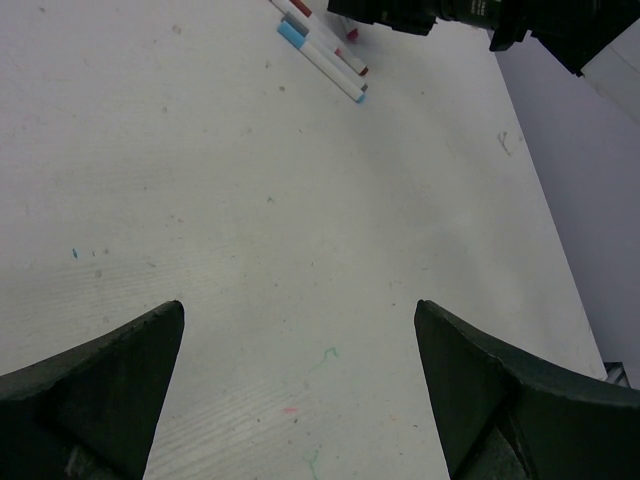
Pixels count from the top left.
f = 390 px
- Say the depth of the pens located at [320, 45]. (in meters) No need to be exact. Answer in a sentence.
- The pens located at [320, 45] has a depth from the camera of 0.43 meters.
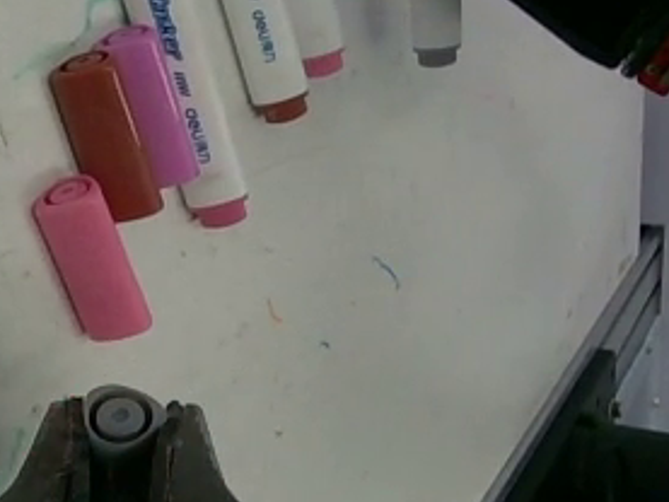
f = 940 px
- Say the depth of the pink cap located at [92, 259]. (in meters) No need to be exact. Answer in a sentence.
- The pink cap located at [92, 259] has a depth from the camera of 0.16 meters.
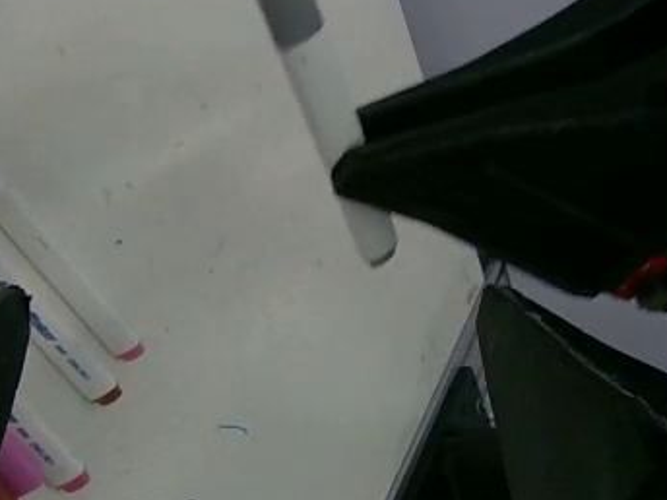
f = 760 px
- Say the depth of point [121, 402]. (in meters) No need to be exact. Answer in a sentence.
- Point [121, 402] has a depth from the camera of 0.32 meters.
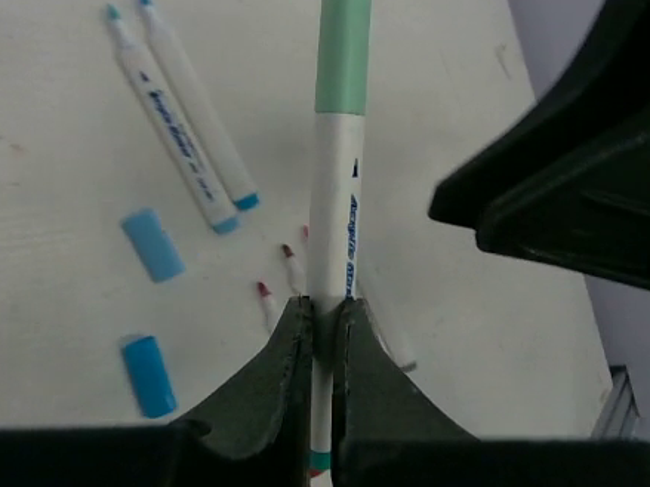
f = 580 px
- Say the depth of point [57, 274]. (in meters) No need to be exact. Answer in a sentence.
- Point [57, 274] has a depth from the camera of 0.22 meters.
